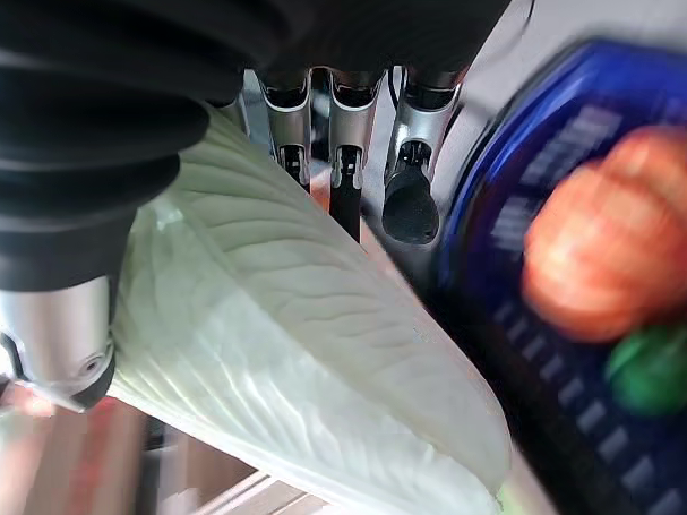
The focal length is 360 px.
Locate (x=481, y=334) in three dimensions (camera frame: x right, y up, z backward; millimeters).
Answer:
(166, -94, -446)

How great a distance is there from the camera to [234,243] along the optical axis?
0.08m

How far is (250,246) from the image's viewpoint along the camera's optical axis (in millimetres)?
85

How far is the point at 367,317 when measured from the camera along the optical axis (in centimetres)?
10.0

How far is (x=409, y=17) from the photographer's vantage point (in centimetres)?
7.2

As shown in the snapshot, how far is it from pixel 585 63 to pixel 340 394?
1.367ft

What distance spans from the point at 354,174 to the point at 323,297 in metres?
0.07

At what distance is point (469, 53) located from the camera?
8.9 centimetres

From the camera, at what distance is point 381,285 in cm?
10.7

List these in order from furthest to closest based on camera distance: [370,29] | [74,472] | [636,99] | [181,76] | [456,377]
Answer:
[74,472] > [636,99] > [456,377] > [370,29] > [181,76]

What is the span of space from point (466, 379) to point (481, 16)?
0.10 m

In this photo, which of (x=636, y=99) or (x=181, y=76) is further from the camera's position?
(x=636, y=99)

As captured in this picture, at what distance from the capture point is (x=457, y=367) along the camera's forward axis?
0.395 ft

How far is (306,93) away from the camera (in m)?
0.12

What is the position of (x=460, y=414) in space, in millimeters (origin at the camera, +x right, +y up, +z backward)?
(36, -49, -114)

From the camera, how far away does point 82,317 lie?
6.1 cm

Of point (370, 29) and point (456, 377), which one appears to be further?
point (456, 377)

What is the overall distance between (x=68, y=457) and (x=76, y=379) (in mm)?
501

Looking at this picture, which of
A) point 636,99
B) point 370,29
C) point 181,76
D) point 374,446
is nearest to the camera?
point 181,76

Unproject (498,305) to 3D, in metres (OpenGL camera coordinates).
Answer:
(0.209, -0.065, -0.502)

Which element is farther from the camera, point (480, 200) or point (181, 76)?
point (480, 200)

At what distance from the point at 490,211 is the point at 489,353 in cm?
17.8

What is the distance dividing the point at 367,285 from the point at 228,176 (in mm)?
47
